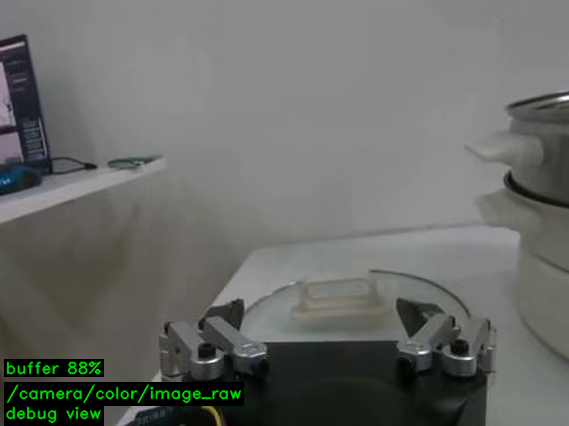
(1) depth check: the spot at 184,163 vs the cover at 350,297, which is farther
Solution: I think the spot at 184,163.
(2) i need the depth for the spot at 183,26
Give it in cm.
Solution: I'd estimate 70.6 centimeters.
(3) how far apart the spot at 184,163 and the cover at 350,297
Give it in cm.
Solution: Somewhere around 48.1 centimeters.
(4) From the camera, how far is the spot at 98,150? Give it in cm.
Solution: About 82.0 centimeters from the camera.
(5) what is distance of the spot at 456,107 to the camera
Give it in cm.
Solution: 62.0 centimeters.
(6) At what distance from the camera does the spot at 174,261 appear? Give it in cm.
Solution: Close to 84.2 centimeters.
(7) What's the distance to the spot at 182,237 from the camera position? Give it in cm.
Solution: That's 82.2 centimeters.
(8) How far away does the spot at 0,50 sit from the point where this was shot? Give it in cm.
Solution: The camera is 74.4 centimeters from the spot at 0,50.
